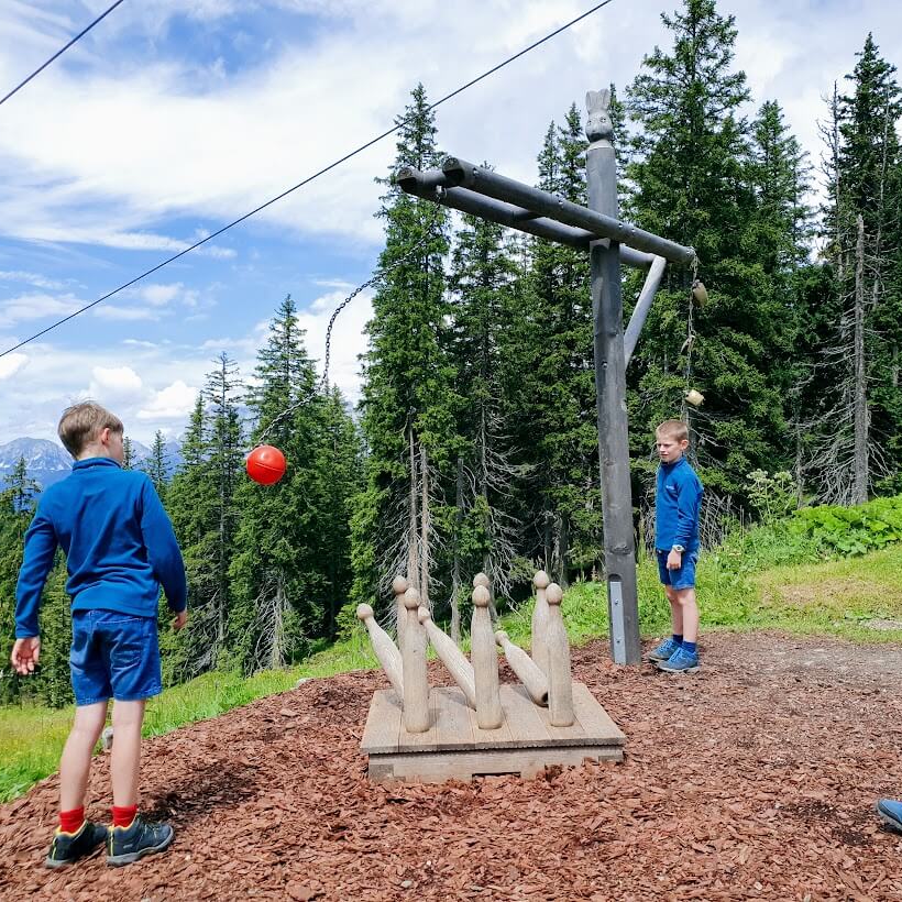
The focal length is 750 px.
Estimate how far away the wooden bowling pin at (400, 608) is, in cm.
413.3
